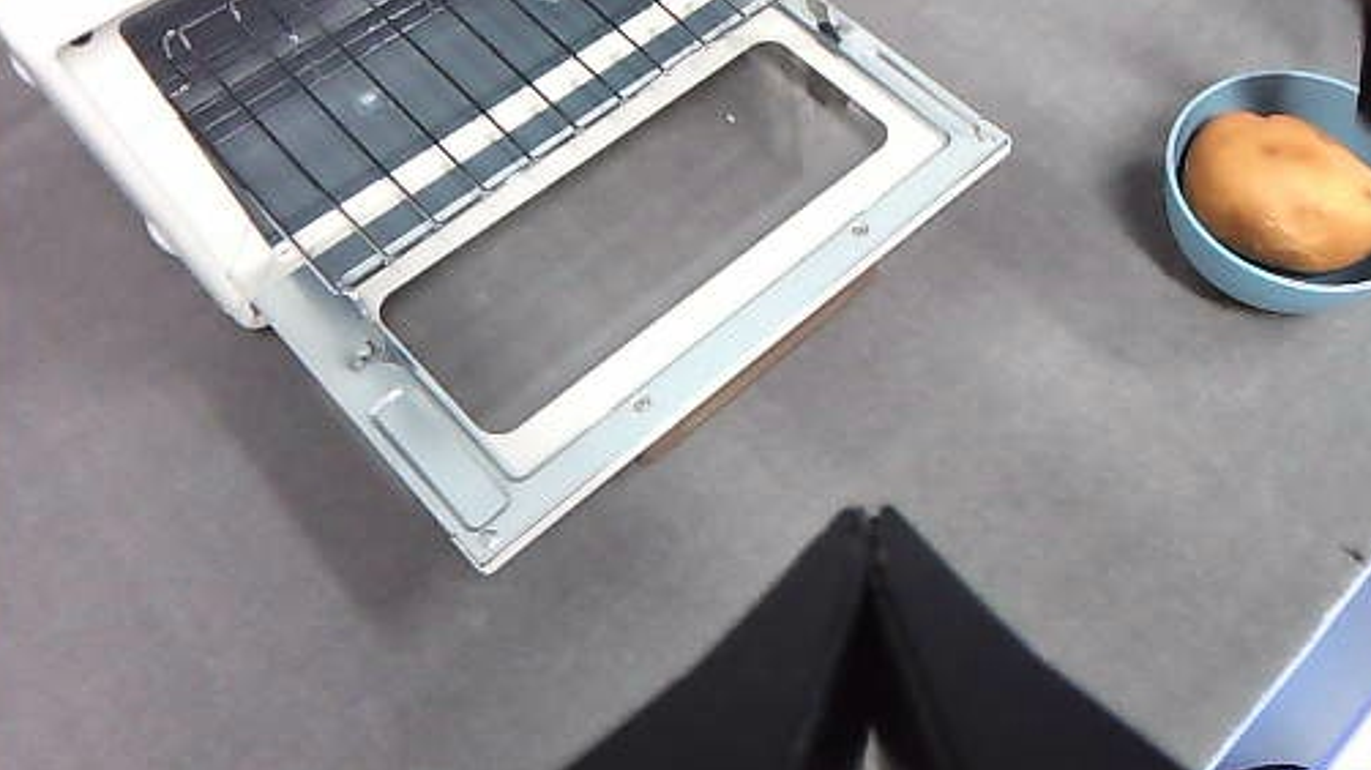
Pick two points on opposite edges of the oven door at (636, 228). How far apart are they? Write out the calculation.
Physical size ≈ 29.2 cm
Endpoints: (366, 440), (878, 39)
Apparent size = sqrt((878 - 366)^2 + (440 - 39)^2) = 650 px
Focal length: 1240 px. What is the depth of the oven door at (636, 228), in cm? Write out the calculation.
Depth = focal length * physical size / apparent size = 1240 * 29.2 / 650 = 55.7 cm
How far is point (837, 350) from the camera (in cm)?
55.8
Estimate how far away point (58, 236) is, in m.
0.57
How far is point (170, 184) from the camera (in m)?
0.43
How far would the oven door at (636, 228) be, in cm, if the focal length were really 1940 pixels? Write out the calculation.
Depth = focal length * physical size / apparent size = 1940 * 29.2 / 650 = 87.2 cm
